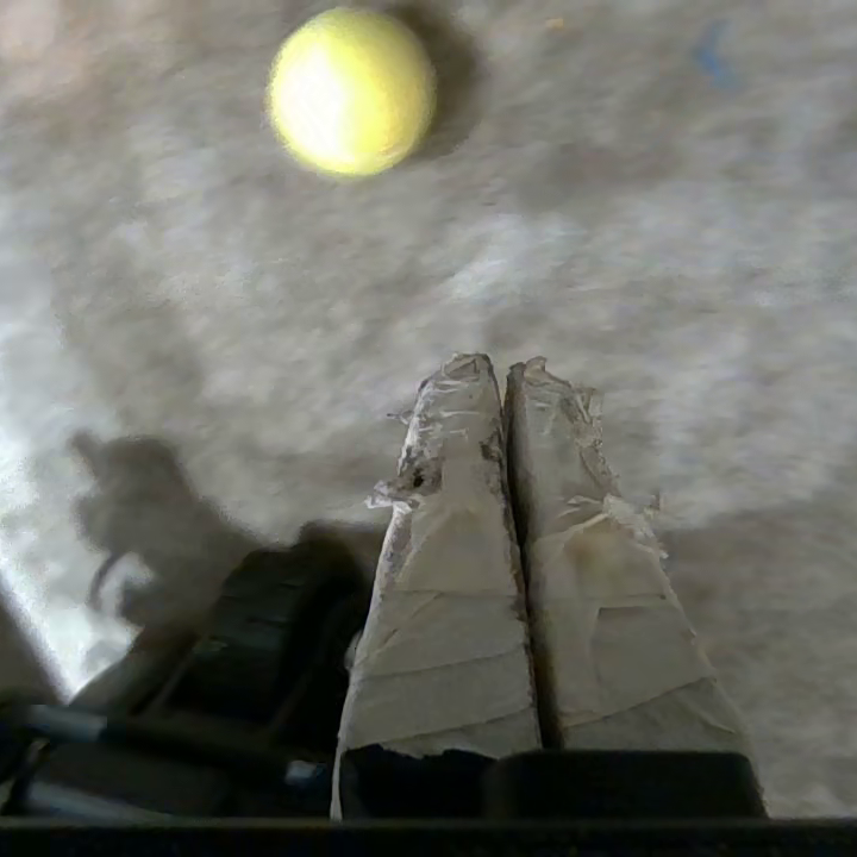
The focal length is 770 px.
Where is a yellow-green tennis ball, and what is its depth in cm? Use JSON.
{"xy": [354, 79], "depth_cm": 30.3}
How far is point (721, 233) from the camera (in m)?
0.341
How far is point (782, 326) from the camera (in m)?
0.351
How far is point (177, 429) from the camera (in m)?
0.510
